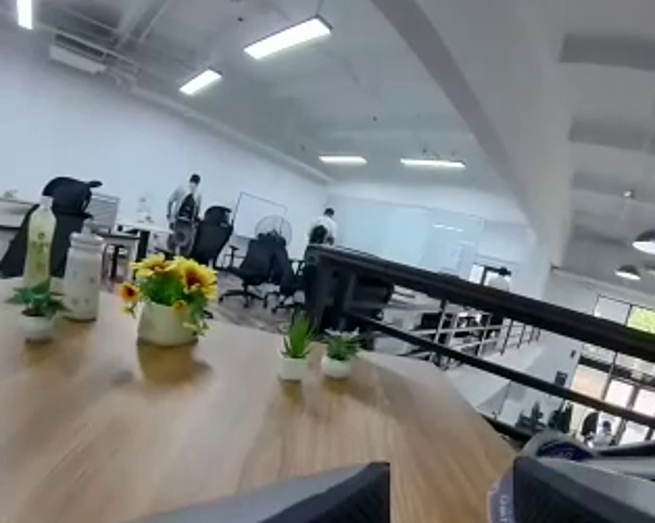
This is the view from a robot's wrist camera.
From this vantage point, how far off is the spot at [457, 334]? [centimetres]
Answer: Around 300.1 cm.
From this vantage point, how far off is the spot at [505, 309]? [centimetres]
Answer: Around 78.8 cm.
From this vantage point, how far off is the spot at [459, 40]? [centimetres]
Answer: Around 146.3 cm.
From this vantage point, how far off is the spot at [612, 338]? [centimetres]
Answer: Around 55.0 cm.
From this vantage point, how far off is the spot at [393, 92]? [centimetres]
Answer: Around 440.7 cm.
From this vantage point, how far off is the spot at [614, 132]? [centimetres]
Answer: Around 294.1 cm.
